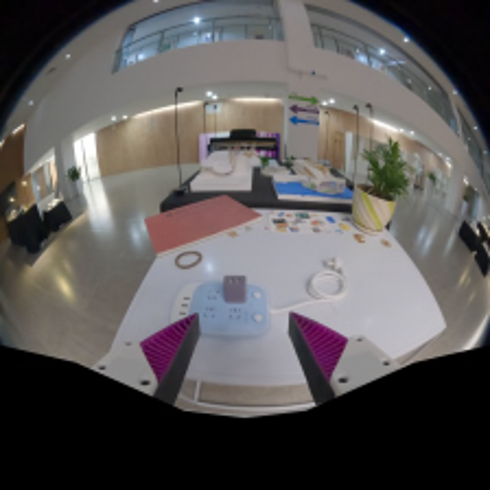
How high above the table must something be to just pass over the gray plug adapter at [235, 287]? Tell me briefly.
It reaches 7.9cm.
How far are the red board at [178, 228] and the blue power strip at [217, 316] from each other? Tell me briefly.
~38.8cm
